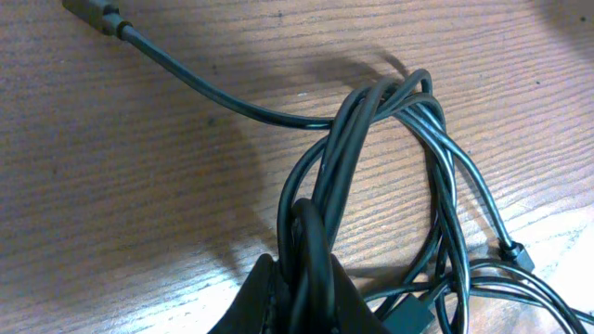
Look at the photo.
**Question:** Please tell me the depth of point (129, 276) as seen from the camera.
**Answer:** 11 cm from the camera.

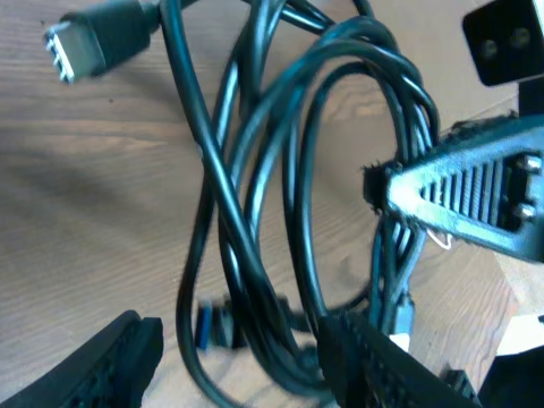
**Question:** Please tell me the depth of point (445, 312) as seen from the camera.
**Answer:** 57 cm from the camera.

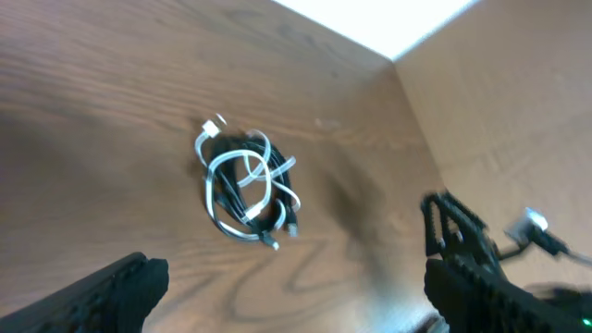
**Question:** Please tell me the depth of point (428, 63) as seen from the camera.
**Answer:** 98 cm from the camera.

